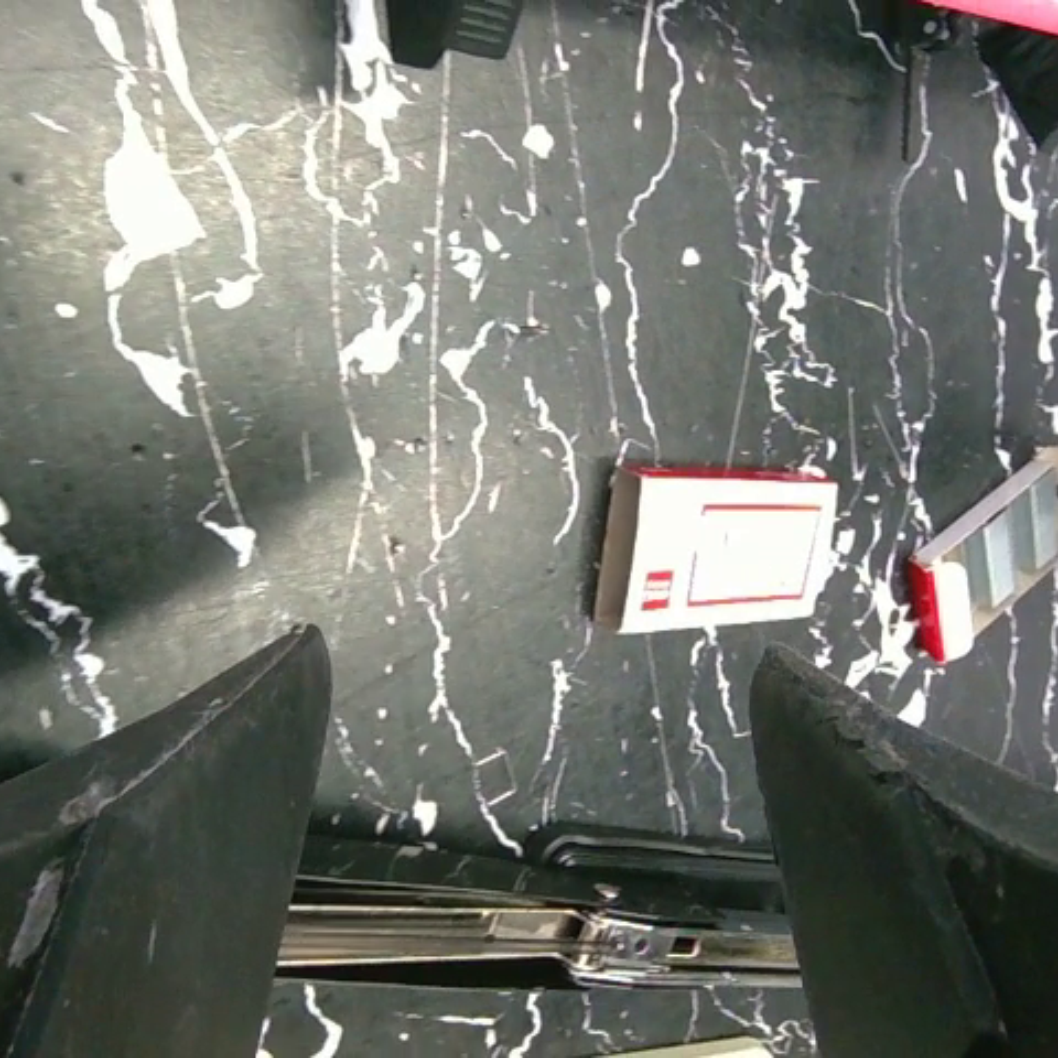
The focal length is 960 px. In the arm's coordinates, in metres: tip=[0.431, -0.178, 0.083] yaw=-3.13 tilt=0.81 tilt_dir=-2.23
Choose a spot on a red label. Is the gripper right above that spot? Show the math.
Red label: pixel (657, 585)
Where the gripper would land: (368, 552)
Error right in the picture ≈ 0.069 m
Error up in the picture ≈ -0.016 m
Picture right, in the arm's axes = (cos(yaw), sin(yaw)) = (cos(-3.13), sin(-3.13)) = (-1.000, -0.012)
Picture up, in the arm's axes = (-sin(yaw), cos(yaw)) = (0.012, -1.000)
Move = error right × picture right + error up × picture up = 0.069 × (-1.000, -0.012) + (-0.016) × (0.012, -1.000) = (-0.069, 0.015) m
New position = tip + move = (0.431, -0.178) + (-0.069, 0.015) = (0.362, -0.163) m
Distance to move = √((-0.069)² + 0.015²) = 0.071 m
Lined up (within 0.02 m)? 0.071 ≥ 0.02, so no
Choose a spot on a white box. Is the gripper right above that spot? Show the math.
White box: pixel (717, 538)
Where the gripper would land: (368, 552)
Error right in the picture ≈ 0.088 m
Error up in the picture ≈ -0.007 m
Picture right, in the arm's axes = (cos(yaw), sin(yaw)) = (cos(-3.13), sin(-3.13)) = (-1.000, -0.012)
Picture up, in the arm's axes = (-sin(yaw), cos(yaw)) = (0.012, -1.000)
Move = error right × picture right + error up × picture up = 0.088 × (-1.000, -0.012) + (-0.007) × (0.012, -1.000) = (-0.088, 0.006) m
New position = tip + move = (0.431, -0.178) + (-0.088, 0.006) = (0.343, -0.172) m
Distance to move = √((-0.088)² + 0.006²) = 0.088 m
Lined up (within 0.02 m)? 0.088 ≥ 0.02, so no
